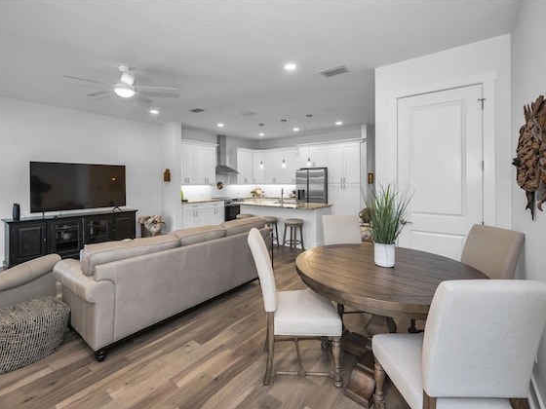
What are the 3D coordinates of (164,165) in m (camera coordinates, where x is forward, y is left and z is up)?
(6.70, 2.69, 0.98)

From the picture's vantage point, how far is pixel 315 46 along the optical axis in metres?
2.89

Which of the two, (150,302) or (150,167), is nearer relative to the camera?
(150,302)

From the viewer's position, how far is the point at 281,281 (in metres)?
3.86

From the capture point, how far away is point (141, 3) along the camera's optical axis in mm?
2165

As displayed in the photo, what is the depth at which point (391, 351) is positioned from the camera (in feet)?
4.82

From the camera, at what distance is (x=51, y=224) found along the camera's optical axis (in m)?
4.62

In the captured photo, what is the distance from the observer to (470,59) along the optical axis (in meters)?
2.89

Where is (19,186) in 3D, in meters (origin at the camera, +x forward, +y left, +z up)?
(4.66, 4.43, 0.32)

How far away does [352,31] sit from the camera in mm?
2632

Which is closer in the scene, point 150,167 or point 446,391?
point 446,391

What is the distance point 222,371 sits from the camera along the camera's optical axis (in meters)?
2.03

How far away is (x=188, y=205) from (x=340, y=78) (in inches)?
183

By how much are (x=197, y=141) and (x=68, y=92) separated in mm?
3279

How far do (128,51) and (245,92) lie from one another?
1.80 metres

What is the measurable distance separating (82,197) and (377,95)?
5.41 m

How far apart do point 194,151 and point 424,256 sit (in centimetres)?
616

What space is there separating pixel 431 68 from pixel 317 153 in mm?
4730

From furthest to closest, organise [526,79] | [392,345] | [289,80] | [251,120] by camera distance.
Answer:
[251,120] → [289,80] → [526,79] → [392,345]

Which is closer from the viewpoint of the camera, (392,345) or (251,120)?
(392,345)

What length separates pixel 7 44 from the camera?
9.02ft

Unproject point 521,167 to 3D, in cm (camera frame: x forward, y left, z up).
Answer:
(205, -180, 27)

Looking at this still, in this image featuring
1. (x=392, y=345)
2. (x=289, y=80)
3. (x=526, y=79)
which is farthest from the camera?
(x=289, y=80)
